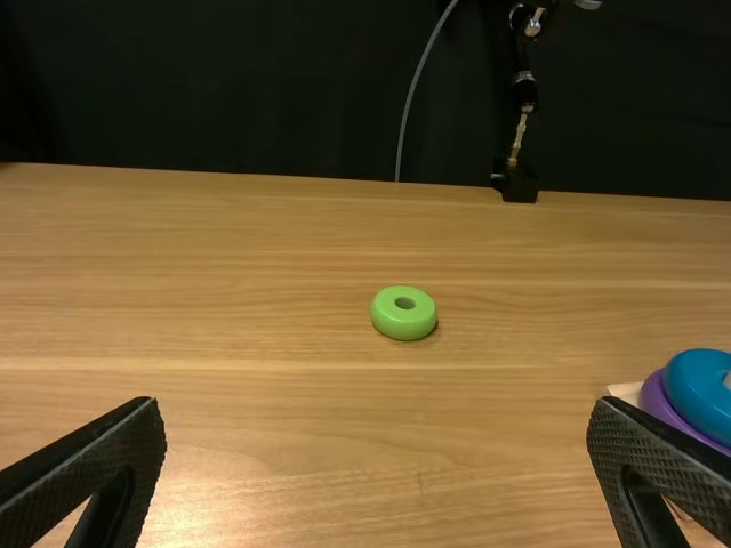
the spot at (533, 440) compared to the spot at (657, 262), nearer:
spot at (533, 440)
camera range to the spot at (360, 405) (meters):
0.29
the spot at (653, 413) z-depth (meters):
0.26
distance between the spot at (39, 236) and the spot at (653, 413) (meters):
0.52
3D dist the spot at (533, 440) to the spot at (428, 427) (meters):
0.07
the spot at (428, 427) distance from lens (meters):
0.28
